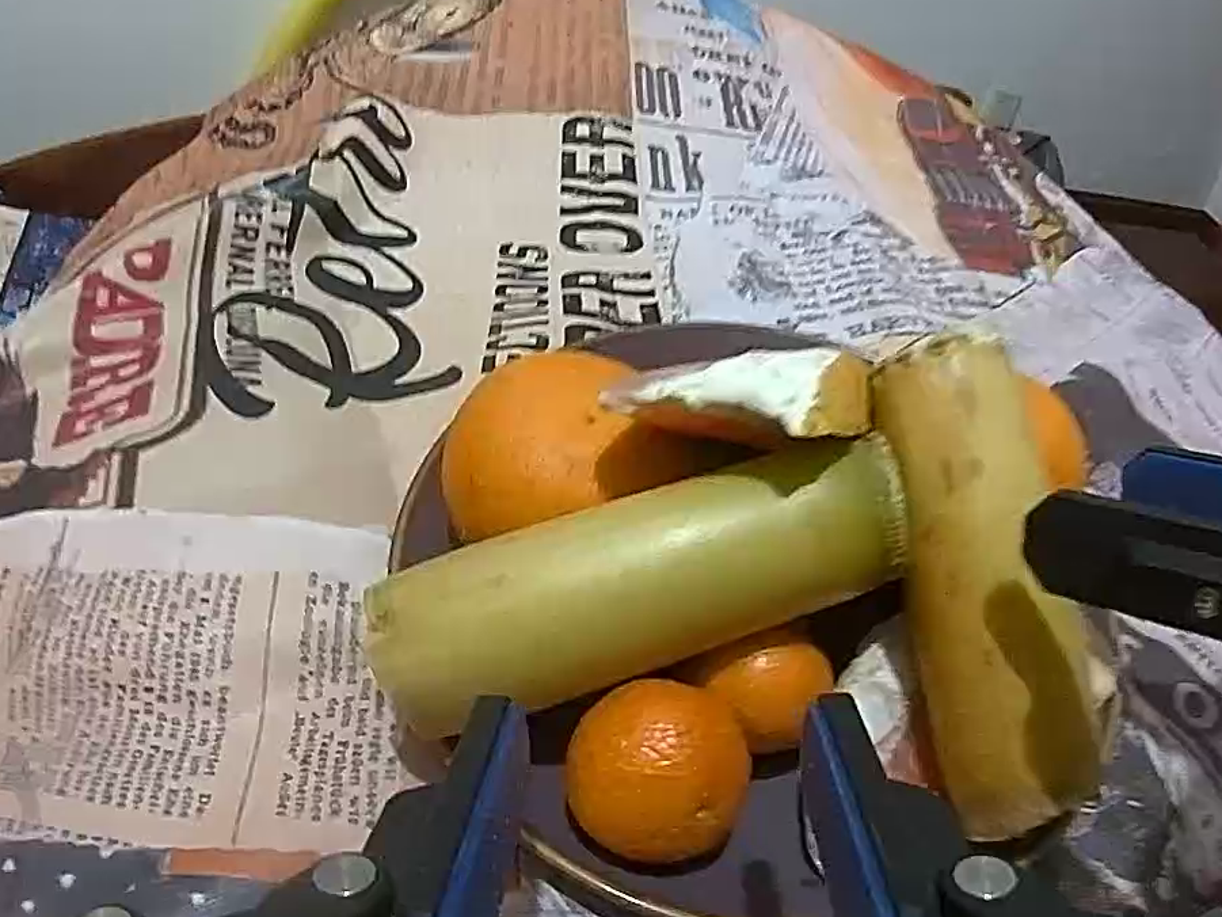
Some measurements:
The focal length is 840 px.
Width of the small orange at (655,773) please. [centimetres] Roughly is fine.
Somewhere near 4 centimetres.

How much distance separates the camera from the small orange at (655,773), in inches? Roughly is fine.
Roughly 6 inches from the viewpoint.

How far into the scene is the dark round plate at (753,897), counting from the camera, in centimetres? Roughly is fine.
15 centimetres from the camera.

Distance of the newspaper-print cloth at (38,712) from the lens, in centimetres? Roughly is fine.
Its depth is about 15 centimetres.

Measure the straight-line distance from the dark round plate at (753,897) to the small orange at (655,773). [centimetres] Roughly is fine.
Roughly 4 centimetres in a straight line.

